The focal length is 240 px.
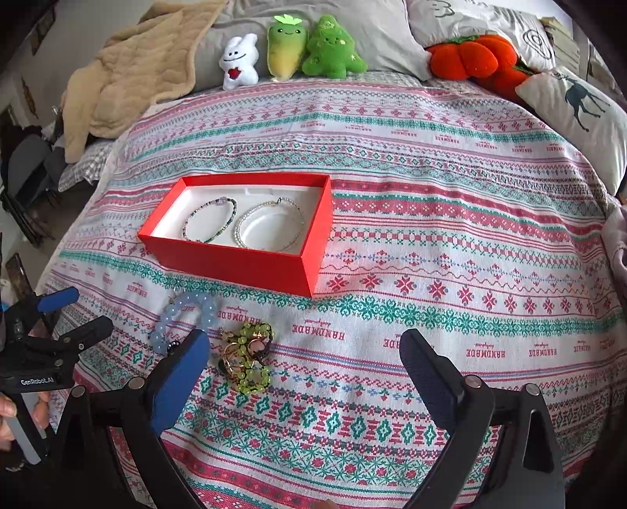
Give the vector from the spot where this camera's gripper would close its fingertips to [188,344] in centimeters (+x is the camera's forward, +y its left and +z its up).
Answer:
(-4.2, 5.0, 0.3)

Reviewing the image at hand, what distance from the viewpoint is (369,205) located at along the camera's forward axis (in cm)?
25.0

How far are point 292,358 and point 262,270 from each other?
0.236 feet

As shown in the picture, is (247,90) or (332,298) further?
(247,90)

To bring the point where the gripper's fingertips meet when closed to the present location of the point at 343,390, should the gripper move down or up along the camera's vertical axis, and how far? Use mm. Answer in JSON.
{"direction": "down", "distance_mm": 55}

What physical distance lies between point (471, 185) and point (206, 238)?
0.312 metres

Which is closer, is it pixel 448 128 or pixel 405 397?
pixel 405 397

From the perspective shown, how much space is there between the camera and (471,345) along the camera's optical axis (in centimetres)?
15.2

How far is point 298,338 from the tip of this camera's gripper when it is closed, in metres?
0.057

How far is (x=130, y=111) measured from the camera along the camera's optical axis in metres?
0.597

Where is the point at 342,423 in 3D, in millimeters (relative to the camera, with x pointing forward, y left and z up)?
(139, -25, -110)

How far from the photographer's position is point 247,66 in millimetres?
496

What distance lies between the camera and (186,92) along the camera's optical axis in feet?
1.930

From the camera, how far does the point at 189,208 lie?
0.241 metres

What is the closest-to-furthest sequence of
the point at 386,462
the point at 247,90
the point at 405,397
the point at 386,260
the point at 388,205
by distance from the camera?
the point at 386,462, the point at 405,397, the point at 386,260, the point at 388,205, the point at 247,90

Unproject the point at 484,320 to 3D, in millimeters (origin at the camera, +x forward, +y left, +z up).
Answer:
(160, -151, -47)

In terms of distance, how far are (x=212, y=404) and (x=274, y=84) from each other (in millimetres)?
565

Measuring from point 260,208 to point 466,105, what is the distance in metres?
0.408

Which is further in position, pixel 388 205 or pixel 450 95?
pixel 450 95

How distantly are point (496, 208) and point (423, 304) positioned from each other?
0.542ft

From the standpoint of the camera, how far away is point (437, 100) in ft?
1.061

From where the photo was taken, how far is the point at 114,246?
259mm

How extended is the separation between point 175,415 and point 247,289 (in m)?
0.148

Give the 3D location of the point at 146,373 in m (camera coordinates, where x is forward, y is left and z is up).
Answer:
(0.172, 0.151, -0.103)

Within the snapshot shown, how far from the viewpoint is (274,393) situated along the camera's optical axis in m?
0.160

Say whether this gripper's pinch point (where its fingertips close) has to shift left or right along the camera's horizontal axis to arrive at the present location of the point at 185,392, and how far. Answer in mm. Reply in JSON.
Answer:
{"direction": "left", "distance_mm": 48}

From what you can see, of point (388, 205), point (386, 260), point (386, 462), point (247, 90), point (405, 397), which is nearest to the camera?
point (386, 462)
